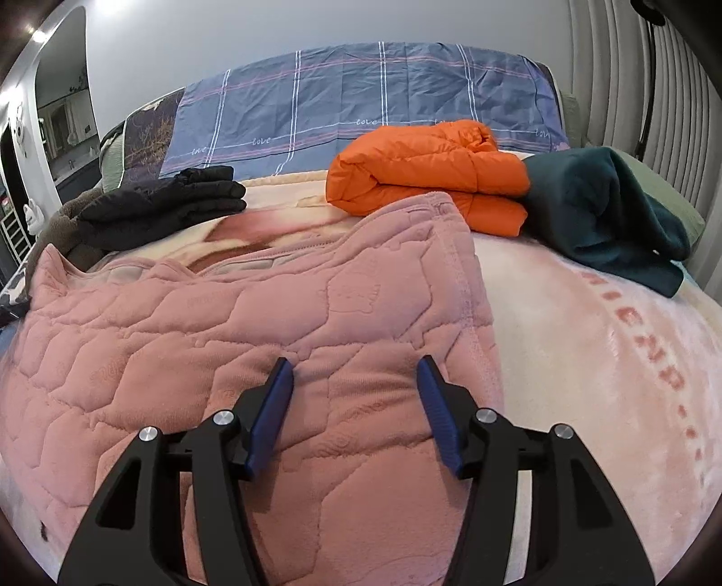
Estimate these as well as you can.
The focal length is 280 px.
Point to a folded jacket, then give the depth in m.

(429, 176), 0.25 m

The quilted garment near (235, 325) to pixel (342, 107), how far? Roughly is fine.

0.92 m

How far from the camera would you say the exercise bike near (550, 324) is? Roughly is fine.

not in frame

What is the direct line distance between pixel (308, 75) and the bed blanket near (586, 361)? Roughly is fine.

1.10 m

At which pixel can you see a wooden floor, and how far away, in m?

wooden floor not found

